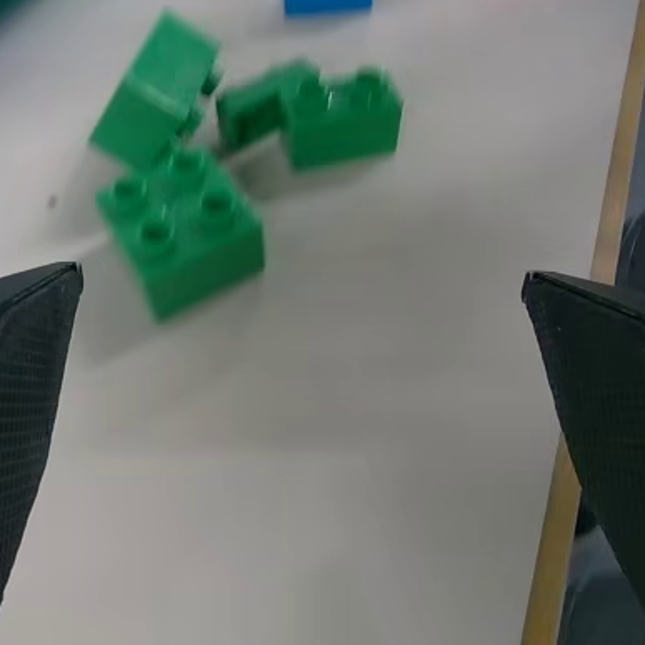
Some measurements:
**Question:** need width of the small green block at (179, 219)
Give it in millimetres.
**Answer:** 31 mm wide.

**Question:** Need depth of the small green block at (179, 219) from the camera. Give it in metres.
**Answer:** 0.158 m, roughly.

